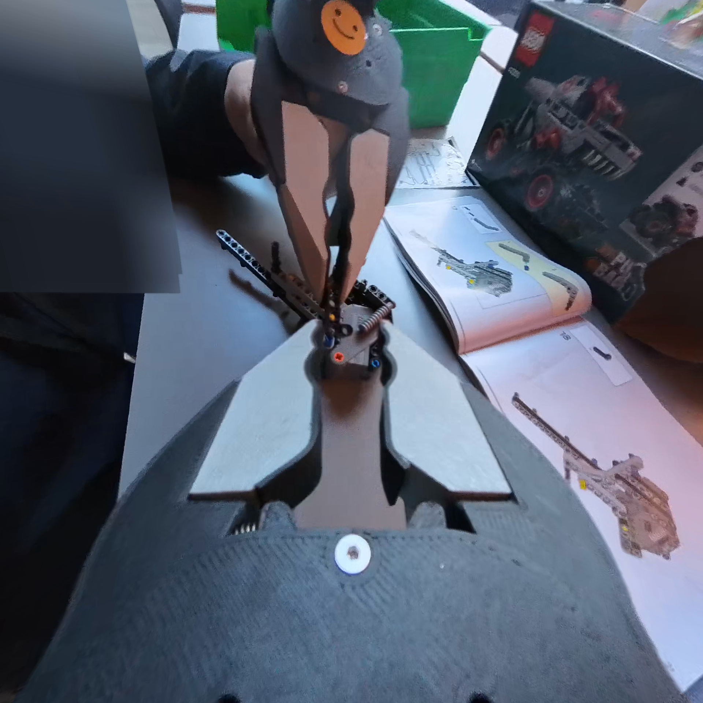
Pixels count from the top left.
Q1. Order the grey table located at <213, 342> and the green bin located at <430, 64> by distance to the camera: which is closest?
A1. It looks like the grey table is nearer.

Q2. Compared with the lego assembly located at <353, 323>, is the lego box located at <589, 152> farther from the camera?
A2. yep

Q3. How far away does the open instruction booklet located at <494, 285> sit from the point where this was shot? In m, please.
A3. It's roughly 0.243 m from the lens.

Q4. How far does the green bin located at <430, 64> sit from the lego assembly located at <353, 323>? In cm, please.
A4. About 36.8 cm apart.

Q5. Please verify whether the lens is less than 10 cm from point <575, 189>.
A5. nope

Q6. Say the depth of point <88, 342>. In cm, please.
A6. 21.2 cm.

